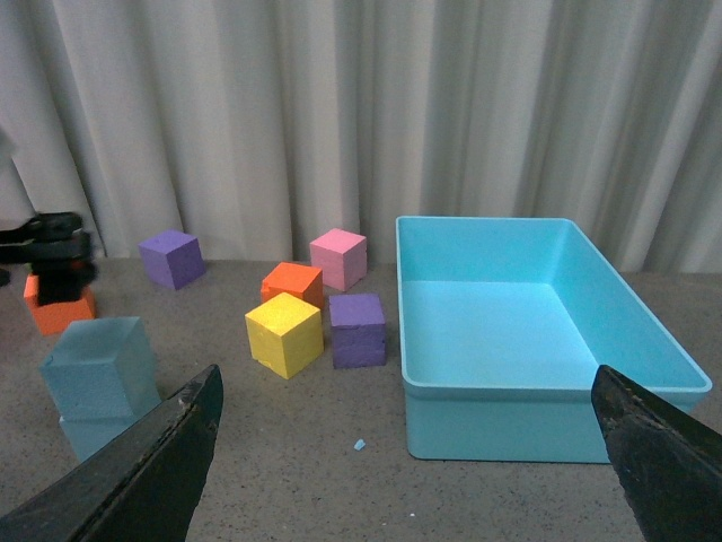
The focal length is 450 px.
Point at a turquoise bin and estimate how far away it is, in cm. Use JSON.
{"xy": [514, 309], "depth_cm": 60.0}
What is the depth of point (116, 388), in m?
0.35
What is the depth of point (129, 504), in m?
0.07
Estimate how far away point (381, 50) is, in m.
0.61
